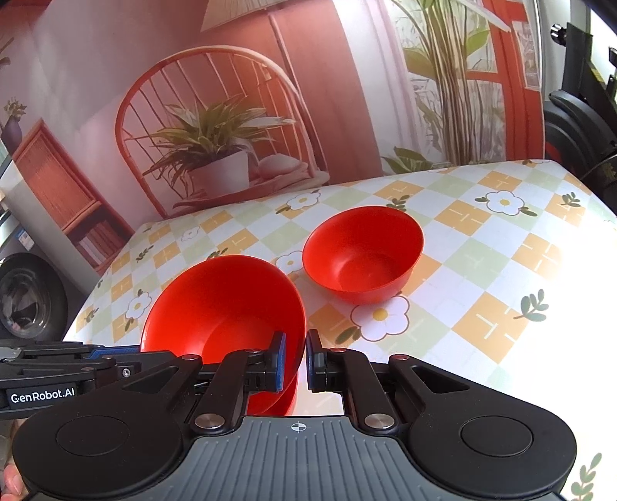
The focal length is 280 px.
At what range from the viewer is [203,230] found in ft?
1.667

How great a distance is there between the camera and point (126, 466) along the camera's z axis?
0.037 m

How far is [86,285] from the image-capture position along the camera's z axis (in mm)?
1277

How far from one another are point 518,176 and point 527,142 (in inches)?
8.61

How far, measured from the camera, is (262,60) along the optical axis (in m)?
0.407

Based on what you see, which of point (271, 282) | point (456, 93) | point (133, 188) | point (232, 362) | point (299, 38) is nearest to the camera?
point (232, 362)

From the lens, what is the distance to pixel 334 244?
315 mm

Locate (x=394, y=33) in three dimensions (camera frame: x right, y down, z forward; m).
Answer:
(0.173, -0.408, 0.352)

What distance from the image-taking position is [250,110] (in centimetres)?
48.5

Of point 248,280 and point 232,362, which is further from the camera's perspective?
point 248,280

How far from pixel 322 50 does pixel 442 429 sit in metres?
0.534

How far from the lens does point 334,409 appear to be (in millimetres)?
217

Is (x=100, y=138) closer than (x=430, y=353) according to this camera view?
No

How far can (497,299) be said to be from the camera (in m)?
0.223

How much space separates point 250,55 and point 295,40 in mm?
83

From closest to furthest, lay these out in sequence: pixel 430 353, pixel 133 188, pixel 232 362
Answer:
pixel 232 362
pixel 430 353
pixel 133 188

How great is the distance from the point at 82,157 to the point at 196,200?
0.323m

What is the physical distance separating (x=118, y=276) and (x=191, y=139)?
323mm

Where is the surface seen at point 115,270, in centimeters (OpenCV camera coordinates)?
(-39.1, 0.3, 54.4)

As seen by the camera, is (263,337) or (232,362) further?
(263,337)

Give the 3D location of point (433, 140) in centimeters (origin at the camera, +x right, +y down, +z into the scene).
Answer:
(27.7, -25.7, 48.8)

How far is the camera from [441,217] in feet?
1.057
